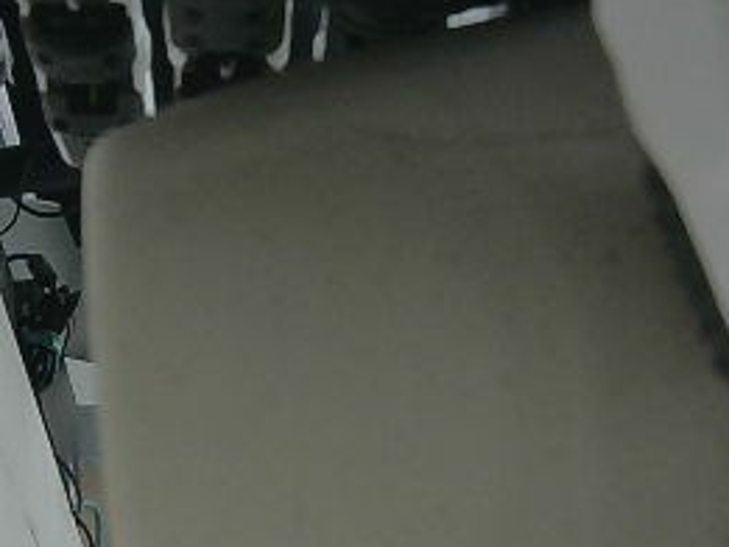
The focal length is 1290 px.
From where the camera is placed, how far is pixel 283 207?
0.110 meters

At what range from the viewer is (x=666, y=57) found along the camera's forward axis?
8.2cm

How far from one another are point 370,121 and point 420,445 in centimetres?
2.8

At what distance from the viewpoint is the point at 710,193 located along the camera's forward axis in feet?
0.271

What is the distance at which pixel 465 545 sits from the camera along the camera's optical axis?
0.108 m

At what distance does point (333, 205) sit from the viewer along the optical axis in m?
0.109

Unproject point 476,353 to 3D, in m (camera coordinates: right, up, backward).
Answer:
(0.009, -0.007, -0.107)

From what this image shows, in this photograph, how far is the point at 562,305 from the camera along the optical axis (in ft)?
0.351

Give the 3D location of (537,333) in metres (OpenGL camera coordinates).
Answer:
(0.014, -0.005, -0.107)

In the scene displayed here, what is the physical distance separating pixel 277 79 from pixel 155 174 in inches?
0.58

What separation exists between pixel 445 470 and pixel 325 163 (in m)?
0.028

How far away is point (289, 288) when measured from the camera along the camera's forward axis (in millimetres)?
110

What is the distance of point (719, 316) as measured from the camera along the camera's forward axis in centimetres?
10.2

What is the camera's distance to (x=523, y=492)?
0.351 ft

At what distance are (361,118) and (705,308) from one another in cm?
3.2

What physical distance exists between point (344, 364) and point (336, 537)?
0.015 m

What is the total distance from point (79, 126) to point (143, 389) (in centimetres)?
6.6

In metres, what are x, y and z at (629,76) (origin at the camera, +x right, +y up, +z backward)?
(0.017, 0.013, -0.085)
